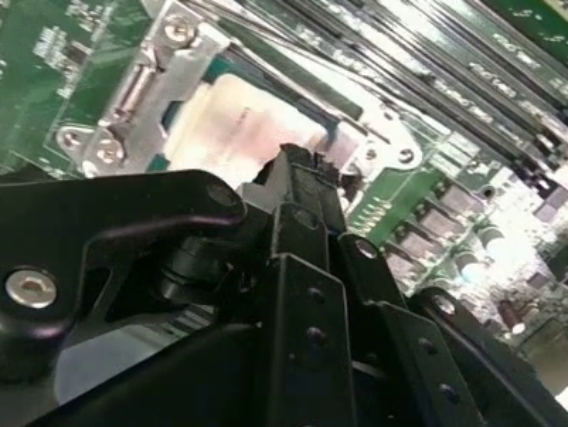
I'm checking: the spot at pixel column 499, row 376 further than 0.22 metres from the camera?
no
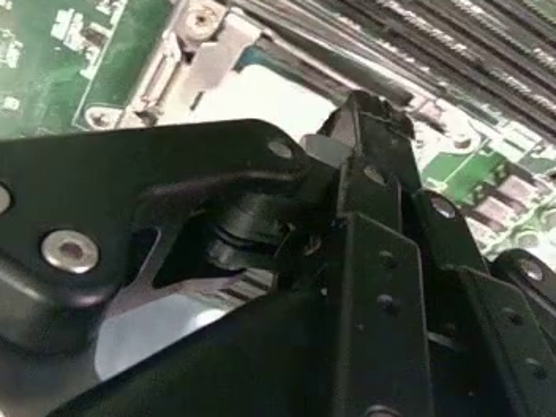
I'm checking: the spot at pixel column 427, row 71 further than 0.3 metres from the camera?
no
